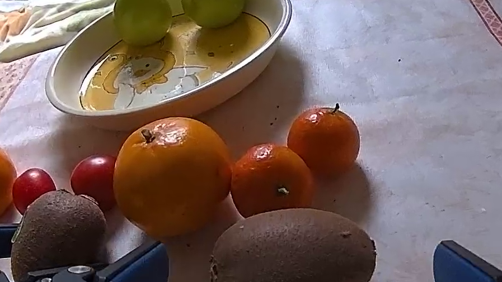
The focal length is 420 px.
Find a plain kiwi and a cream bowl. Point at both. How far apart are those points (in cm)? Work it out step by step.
Plain kiwi: at (284, 264), depth ~ 15.2 cm
Cream bowl: at (265, 2), depth ~ 33.5 cm
Gap in the image plane ~ 16.6 cm
Depth gap = 33.5 - 15.2 = 18.3 cm
Straight-line distance = sqrt(gap in the image plane**2 + depth gap**2) = sqrt(16.6**2 + 18.3**2) = 24.7 cm
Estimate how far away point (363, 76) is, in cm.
28.2
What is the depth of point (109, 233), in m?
0.213
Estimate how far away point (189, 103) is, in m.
0.242
